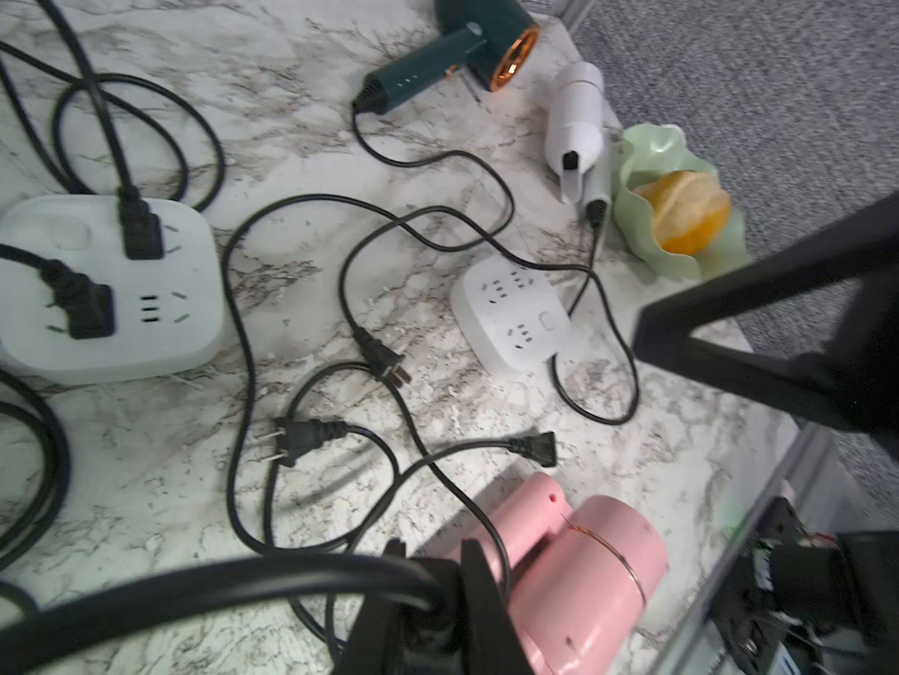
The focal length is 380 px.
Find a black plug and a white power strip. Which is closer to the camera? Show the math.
Black plug: pixel (84, 298), depth ≈ 17.8 cm
White power strip: pixel (511, 317), depth ≈ 31.6 cm
Comparison: 17.8 < 31.6
Answer: black plug
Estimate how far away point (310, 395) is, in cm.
25.5
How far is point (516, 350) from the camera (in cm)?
30.8
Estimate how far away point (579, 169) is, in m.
0.42
